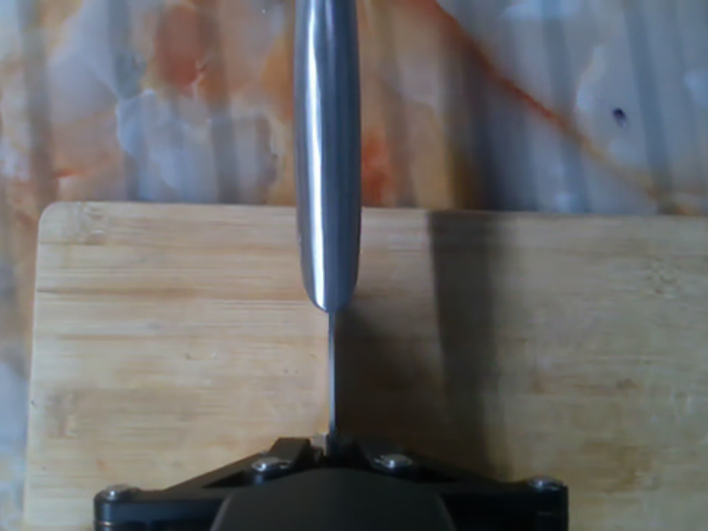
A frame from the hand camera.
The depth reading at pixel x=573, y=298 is 292 mm.
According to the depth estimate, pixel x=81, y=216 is 296 mm from the camera.
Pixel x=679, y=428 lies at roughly 290 mm from the camera.
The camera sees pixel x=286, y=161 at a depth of 312 mm.
